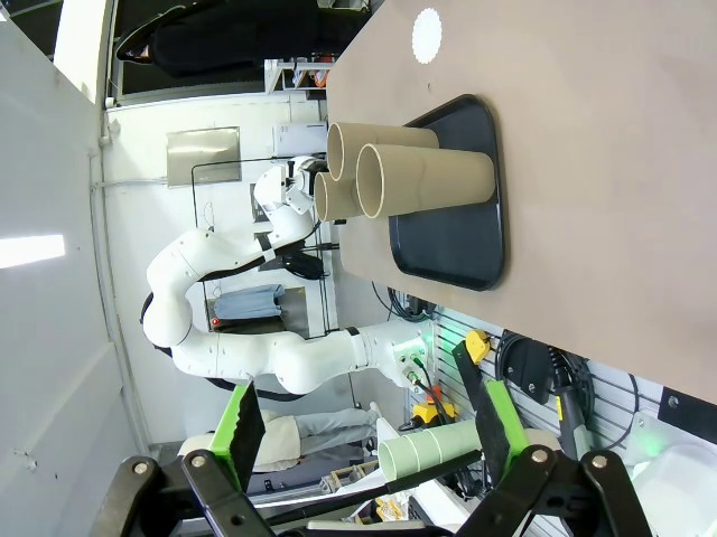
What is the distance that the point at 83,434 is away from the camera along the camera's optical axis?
241.3 cm

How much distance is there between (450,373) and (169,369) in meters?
4.00

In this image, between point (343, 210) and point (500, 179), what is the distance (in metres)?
0.29

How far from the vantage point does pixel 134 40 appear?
75.46 inches

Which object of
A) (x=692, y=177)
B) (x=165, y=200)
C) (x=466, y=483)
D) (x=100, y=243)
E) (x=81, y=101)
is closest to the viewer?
(x=692, y=177)

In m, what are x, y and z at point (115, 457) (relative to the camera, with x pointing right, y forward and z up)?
(-2.284, 3.073, -1.673)

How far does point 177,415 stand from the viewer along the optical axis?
13.644 feet

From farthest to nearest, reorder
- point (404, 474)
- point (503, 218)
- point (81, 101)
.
point (81, 101), point (404, 474), point (503, 218)

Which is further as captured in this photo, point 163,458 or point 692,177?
point 163,458

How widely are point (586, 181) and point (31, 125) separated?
3218 mm

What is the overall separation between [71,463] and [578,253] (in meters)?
3.06

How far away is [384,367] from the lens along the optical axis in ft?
3.37

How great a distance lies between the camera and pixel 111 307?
144.98 inches

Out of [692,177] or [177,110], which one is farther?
[177,110]

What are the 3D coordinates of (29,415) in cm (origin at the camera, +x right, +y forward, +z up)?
(-198.8, 176.3, -82.5)

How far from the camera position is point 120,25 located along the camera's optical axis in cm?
329.5

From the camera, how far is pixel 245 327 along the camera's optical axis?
400.9cm

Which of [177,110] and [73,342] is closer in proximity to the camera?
[73,342]

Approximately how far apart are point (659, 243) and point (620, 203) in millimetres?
55

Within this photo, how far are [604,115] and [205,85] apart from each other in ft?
14.99

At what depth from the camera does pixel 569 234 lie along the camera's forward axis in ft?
1.24

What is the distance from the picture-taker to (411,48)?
616mm

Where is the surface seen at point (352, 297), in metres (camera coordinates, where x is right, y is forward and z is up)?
(-0.070, 4.083, -0.182)
